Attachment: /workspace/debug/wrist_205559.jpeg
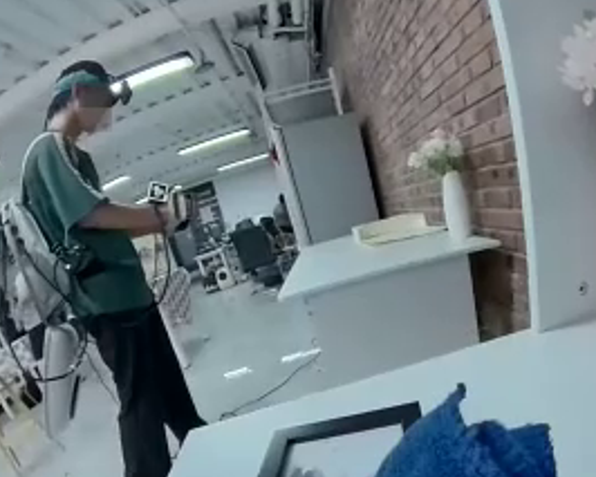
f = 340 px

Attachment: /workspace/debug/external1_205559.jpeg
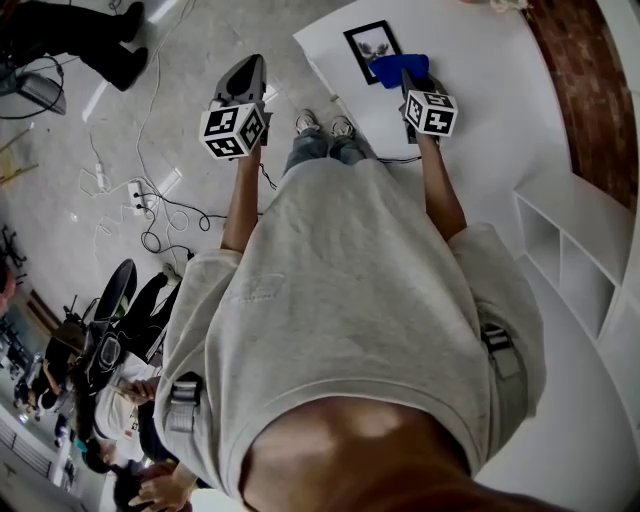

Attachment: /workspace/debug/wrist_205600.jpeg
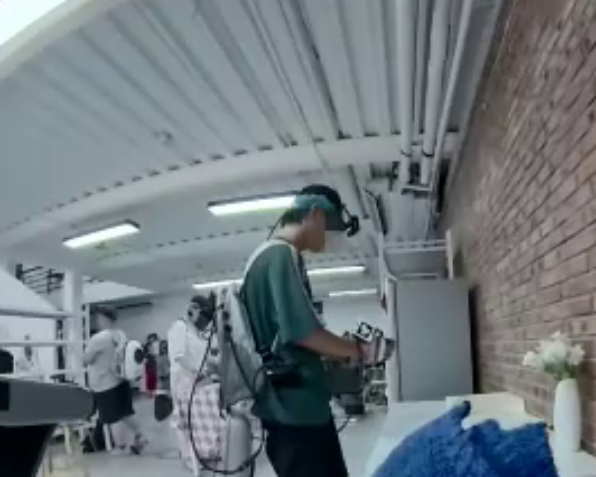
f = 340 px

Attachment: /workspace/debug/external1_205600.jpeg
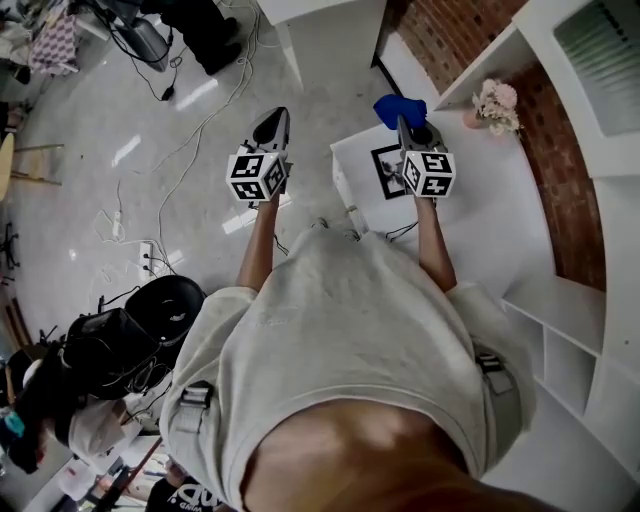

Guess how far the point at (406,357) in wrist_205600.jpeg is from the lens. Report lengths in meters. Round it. 2.0 metres.
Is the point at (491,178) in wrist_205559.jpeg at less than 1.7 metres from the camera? Yes.
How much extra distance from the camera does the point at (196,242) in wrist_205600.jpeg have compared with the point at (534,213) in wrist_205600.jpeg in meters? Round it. 3.8 metres.
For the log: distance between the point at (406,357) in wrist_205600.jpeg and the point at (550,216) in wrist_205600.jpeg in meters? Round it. 1.3 metres.
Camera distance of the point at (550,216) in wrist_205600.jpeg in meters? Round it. 0.9 metres.
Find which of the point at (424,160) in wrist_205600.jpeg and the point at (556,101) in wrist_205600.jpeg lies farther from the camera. The point at (424,160) in wrist_205600.jpeg.
